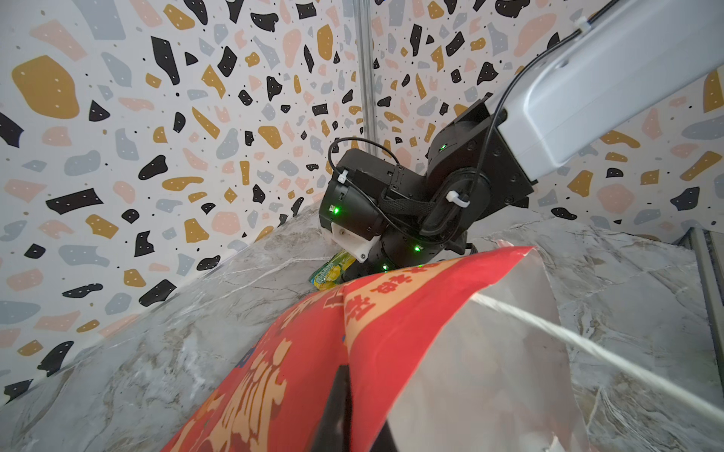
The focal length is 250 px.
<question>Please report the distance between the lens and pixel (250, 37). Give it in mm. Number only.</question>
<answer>479</answer>
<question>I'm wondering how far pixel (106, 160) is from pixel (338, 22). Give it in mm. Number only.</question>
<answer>555</answer>
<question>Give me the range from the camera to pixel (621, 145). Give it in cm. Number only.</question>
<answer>47.3</answer>
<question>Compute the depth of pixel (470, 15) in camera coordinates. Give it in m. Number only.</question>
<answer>0.533</answer>
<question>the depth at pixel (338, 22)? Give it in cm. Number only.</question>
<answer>61.6</answer>
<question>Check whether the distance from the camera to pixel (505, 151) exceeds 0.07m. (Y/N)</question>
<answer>Y</answer>
